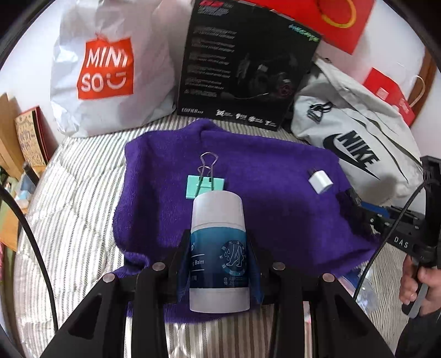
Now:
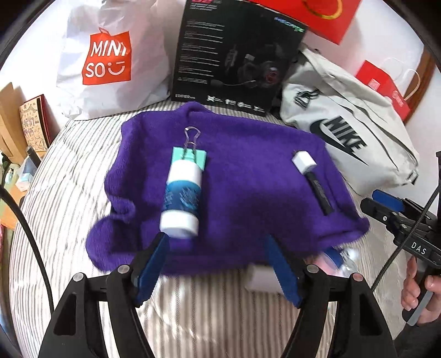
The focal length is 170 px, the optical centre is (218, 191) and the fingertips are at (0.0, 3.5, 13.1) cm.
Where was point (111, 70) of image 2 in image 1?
[110, 82]
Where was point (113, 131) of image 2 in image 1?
[115, 152]
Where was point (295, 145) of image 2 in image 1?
[311, 163]
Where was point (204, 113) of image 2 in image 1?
[217, 132]
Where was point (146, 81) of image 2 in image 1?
[150, 96]
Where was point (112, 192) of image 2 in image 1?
[123, 235]
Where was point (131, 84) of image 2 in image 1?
[134, 98]
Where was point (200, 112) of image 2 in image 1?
[213, 131]
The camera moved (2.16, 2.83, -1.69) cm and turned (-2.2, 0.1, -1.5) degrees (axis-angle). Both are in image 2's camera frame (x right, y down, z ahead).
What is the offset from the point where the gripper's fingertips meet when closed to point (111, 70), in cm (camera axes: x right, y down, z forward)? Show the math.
In image 1: (110, 82)
Lens distortion: too large to triangulate
Depth by eye ≈ 15.7 cm
Right of the camera ≈ -15.1 cm
Down from the camera ≈ -17.1 cm
From the fingertips = (right, down, depth) - fingertips = (-15.1, -17.1, 15.7) - (0.0, 3.5, 13.1) = (-15.1, -20.6, 2.6) cm
Between the fingers? no
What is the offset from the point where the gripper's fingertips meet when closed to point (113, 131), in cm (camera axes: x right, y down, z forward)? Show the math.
In image 1: (115, 152)
Lens distortion: too large to triangulate
Depth by eye ≈ 23.1 cm
Right of the camera ≈ -17.4 cm
Down from the camera ≈ -10.0 cm
From the fingertips = (right, down, depth) - fingertips = (-17.4, -10.0, 23.1) - (0.0, 3.5, 13.1) = (-17.4, -13.5, 10.0) cm
Between the fingers? no
